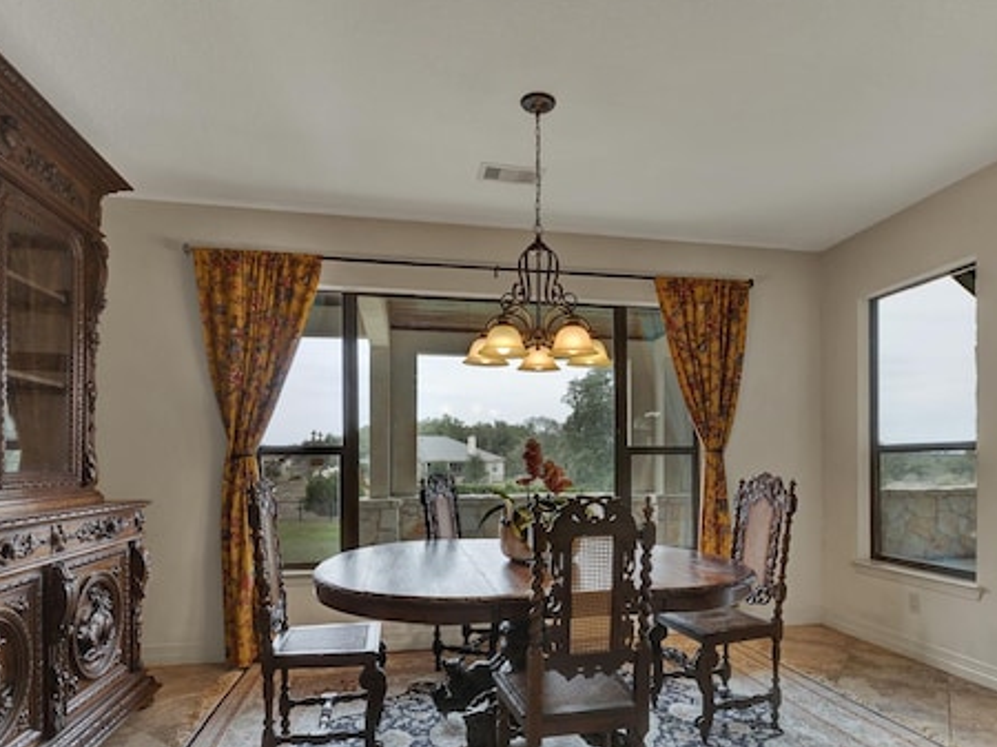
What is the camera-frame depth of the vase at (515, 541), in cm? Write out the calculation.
Edge pixels: (511, 523), (511, 561)
Real size across the view ≈ 15.9 cm
Size in pixels = 561 − 523 = 38 px
Focal length ≈ 680 px
Depth = focal length × real size ÷ size in pixels = 680 × 15.9 ÷ 38 = 284.5 cm
